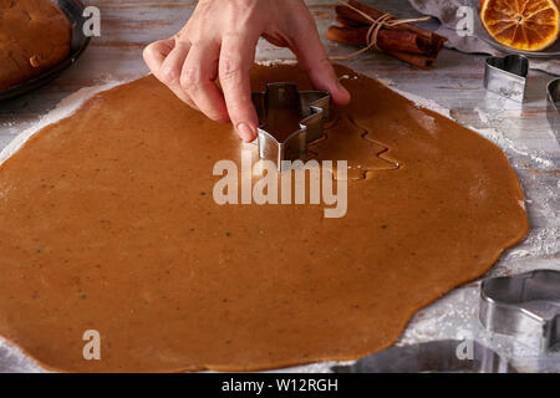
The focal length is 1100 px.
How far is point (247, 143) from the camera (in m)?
0.746
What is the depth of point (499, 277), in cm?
63.2
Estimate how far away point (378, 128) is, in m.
0.762
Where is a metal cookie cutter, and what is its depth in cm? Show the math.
Location: (431, 360)
Opposite edges: (332, 368), (505, 358)
Span in the image = sqrt((505 - 332)^2 + (368 - 358)^2) = 173 px
Actual span ≈ 9.5 cm
Depth = focal length * actual span / span in the image = 1100 * 9.5 / 173 = 60.4 cm
